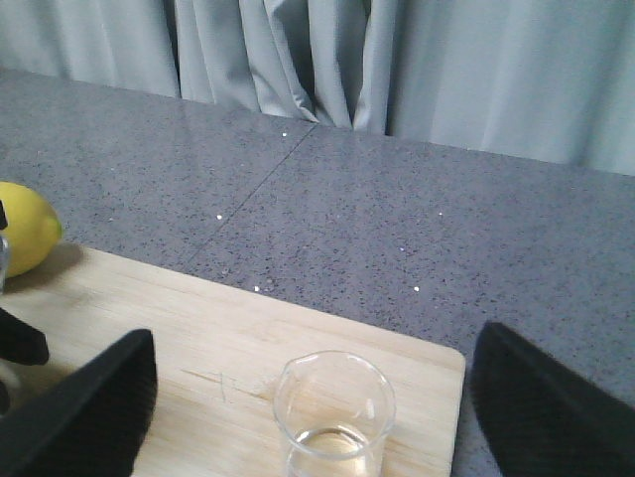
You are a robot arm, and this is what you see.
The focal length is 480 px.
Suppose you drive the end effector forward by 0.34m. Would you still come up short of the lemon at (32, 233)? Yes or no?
no
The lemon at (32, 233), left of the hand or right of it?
left
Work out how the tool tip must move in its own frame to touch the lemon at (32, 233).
0.183m to the left / 0.043m down / 0.197m forward
